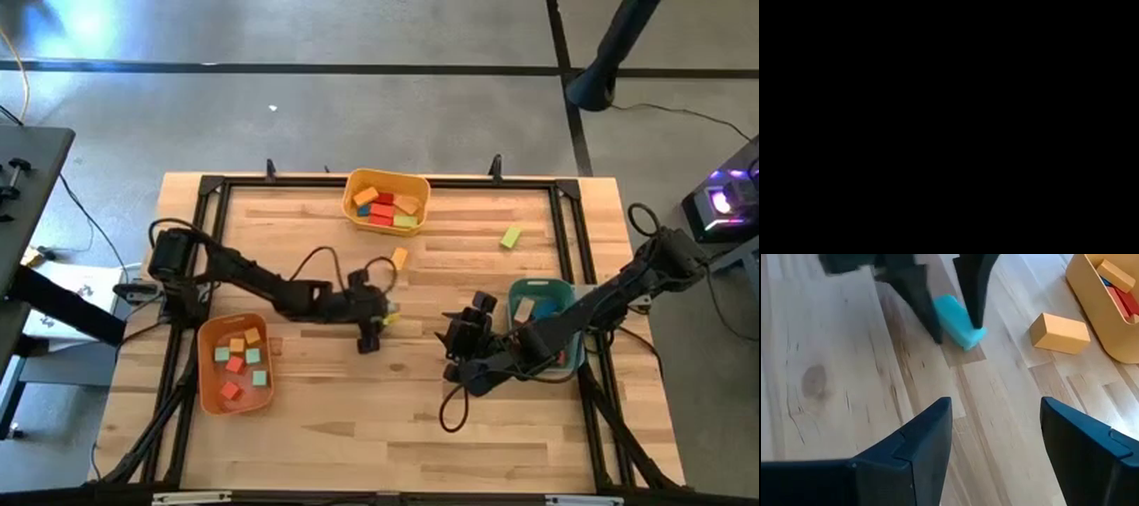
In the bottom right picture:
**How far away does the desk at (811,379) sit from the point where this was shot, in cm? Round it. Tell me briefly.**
The distance between the lens and the desk at (811,379) is 20 centimetres.

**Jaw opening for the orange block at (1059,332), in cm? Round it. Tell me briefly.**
To grasp the orange block at (1059,332), the gripper must open about 4 centimetres.

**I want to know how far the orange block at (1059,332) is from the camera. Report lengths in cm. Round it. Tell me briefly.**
The depth of the orange block at (1059,332) is 28 centimetres.

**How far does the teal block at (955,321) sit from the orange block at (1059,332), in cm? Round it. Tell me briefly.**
Straight-line distance, the orange block at (1059,332) to the teal block at (955,321): 12 centimetres.

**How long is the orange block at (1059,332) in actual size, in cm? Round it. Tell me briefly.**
In real life, the orange block at (1059,332) is about 7 centimetres long.

